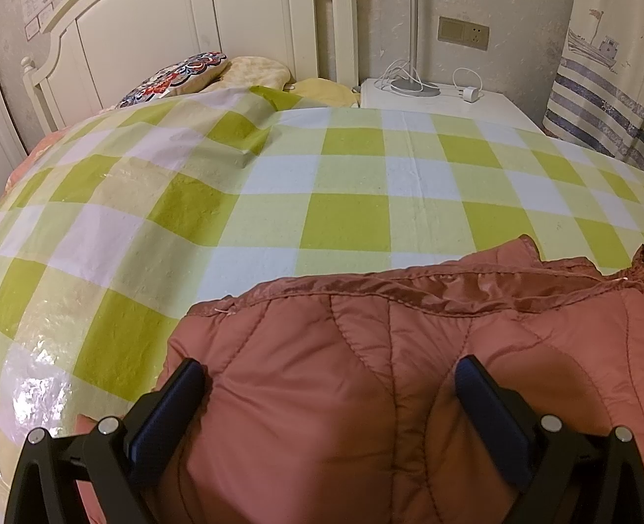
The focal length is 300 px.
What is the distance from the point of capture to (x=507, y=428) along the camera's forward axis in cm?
6.6

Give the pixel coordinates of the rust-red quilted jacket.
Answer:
(553, 346)

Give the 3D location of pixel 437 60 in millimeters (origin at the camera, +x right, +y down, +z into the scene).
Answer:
(378, -683, 814)

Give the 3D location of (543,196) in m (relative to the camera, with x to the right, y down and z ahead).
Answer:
(0.195, -0.061, 0.214)

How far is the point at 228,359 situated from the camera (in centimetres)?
11.3

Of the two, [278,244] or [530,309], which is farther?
[278,244]

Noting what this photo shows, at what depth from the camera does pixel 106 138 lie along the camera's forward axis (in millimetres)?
232

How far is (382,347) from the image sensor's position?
11.3cm

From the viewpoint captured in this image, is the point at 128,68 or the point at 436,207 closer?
the point at 436,207

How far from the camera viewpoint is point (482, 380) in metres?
0.09

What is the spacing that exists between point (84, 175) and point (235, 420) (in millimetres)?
237

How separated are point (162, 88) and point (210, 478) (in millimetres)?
822

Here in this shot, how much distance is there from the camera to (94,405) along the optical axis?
0.380ft

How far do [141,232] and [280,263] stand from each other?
99 mm

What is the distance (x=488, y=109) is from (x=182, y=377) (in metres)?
0.95

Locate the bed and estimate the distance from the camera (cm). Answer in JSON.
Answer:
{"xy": [346, 208], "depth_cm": 21.3}

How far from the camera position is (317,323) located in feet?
0.39

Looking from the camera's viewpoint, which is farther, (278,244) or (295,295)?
(278,244)

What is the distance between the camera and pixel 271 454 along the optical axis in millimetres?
86
